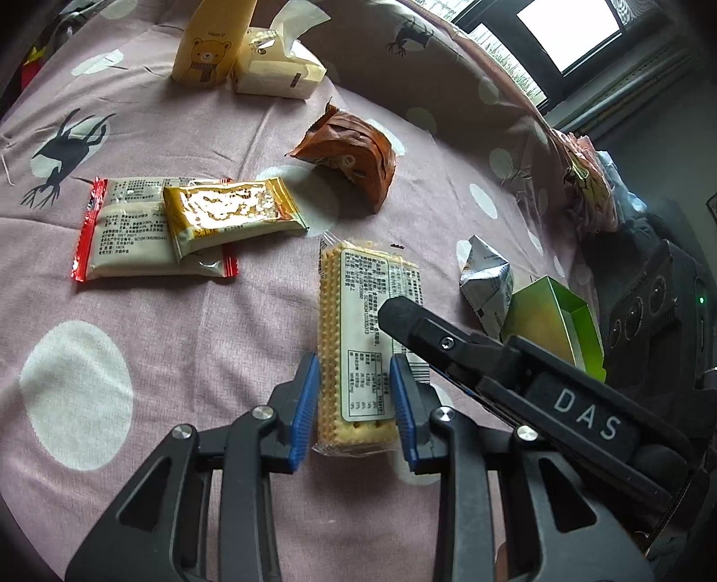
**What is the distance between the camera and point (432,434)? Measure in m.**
0.075 m

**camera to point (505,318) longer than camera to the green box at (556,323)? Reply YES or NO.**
YES

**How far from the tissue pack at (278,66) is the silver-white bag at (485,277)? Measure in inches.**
11.2 in

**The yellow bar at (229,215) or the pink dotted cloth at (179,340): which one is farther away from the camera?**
The yellow bar

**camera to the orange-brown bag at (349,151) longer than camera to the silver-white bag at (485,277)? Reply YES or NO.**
NO

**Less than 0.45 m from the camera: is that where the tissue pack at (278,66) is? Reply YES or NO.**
YES

